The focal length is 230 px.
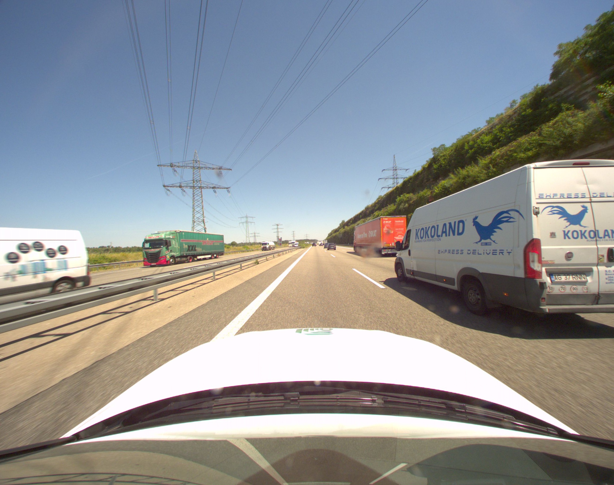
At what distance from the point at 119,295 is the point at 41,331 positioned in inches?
51.0

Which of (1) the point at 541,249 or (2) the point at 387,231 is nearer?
(1) the point at 541,249

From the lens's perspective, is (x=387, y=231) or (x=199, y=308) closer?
(x=199, y=308)

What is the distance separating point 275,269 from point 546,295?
39.7ft

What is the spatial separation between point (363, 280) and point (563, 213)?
21.7 ft

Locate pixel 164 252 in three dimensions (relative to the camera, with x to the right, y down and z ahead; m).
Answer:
(-16.51, 1.22, 25.80)

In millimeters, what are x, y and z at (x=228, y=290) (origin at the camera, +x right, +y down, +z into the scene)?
(-2767, 1616, 7668)

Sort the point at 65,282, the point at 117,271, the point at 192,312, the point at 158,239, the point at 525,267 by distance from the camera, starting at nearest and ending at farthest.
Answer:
the point at 525,267, the point at 192,312, the point at 65,282, the point at 117,271, the point at 158,239

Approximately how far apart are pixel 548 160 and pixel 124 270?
14.0 metres

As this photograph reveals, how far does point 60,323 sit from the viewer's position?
496 centimetres

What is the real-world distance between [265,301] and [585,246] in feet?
19.0

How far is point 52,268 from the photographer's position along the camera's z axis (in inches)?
298

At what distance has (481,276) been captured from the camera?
4.47m

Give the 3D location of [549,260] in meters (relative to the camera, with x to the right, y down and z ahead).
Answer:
(3.29, 0.26, 3.18)

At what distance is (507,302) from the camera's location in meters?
3.96

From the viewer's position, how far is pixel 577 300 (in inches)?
111

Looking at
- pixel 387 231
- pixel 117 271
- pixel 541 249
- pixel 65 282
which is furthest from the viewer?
pixel 387 231

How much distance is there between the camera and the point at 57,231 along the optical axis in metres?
8.03

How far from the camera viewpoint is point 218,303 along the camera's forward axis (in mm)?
5932

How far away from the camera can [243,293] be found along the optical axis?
7.14m

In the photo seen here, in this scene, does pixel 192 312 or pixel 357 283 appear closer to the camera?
pixel 192 312

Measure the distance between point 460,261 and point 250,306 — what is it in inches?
196

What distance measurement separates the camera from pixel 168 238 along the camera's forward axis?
26016mm
